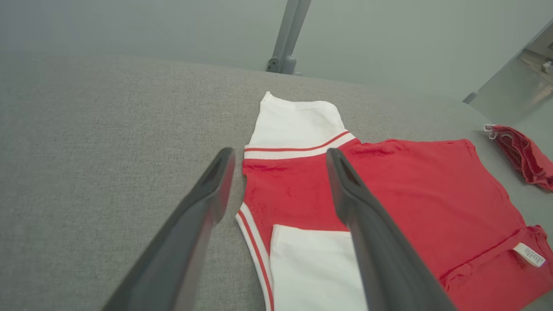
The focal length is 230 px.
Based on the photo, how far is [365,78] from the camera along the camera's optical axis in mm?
869

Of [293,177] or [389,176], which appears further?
[389,176]

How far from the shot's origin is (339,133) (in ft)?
1.054

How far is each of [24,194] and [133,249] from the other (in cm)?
11.2

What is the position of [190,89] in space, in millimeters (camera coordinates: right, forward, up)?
(-125, 327, 97)

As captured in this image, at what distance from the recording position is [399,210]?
0.956 ft

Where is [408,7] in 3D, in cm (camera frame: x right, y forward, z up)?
(41.0, 67.8, 45.9)

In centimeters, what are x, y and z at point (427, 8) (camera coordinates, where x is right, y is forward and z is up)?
(48.0, 68.8, 46.6)

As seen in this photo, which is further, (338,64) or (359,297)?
(338,64)

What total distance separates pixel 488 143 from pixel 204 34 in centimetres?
74.0

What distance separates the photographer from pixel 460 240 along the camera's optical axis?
0.969ft

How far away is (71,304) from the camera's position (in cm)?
16.2

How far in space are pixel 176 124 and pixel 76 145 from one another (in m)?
0.103

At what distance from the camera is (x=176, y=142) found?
10.30 inches

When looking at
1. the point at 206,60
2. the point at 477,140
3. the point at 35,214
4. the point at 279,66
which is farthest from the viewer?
the point at 279,66

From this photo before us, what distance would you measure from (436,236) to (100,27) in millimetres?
813

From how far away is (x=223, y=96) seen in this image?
33.4 centimetres

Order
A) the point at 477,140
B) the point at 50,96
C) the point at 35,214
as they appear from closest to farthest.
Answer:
the point at 35,214, the point at 50,96, the point at 477,140

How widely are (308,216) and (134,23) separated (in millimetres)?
644

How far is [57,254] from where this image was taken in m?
0.175

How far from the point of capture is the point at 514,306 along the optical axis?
274 millimetres

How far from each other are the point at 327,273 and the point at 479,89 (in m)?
1.291
